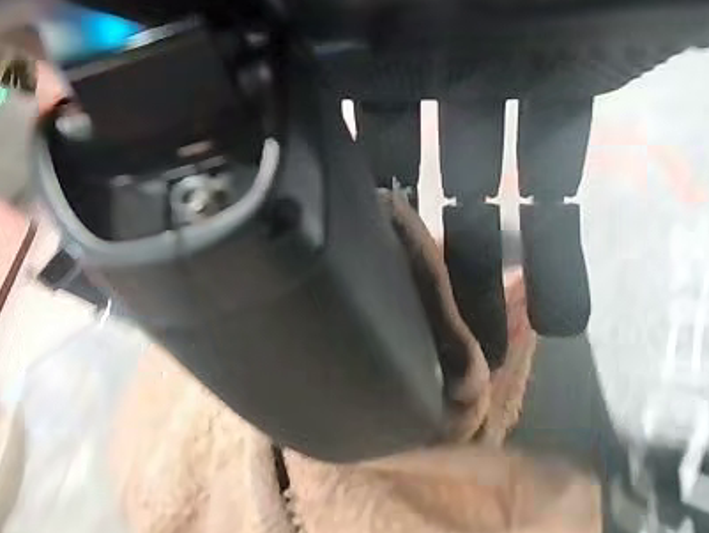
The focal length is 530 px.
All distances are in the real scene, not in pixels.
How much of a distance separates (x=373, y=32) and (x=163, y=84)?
23mm

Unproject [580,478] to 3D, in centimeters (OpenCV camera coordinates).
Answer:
(4.2, 4.0, 9.7)

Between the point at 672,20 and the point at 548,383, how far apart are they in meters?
0.126

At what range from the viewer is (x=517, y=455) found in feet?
0.360

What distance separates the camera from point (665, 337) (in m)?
0.160

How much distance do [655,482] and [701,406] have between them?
0.027 meters

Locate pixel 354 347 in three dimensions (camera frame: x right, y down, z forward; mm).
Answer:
(0, 10, 70)

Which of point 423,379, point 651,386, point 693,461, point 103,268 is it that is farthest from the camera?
point 651,386

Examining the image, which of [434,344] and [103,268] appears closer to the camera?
[103,268]

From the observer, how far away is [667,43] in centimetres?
5.6

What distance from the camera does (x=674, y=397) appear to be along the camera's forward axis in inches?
5.54

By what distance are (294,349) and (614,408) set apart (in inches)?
4.67

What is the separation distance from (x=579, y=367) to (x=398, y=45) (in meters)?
0.130

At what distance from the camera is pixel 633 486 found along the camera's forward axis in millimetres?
126

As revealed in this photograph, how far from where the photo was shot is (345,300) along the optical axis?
64 millimetres

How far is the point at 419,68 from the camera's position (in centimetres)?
7.0

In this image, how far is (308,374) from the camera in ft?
0.233

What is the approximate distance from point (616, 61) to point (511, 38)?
0.016 metres

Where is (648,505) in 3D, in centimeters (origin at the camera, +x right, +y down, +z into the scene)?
(6.9, 5.6, 12.1)

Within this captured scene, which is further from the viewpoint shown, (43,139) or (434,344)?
(434,344)

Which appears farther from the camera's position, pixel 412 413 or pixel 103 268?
pixel 412 413

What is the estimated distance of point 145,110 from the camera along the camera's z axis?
0.058 meters

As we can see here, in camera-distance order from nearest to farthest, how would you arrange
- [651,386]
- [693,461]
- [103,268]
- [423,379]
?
1. [103,268]
2. [423,379]
3. [693,461]
4. [651,386]
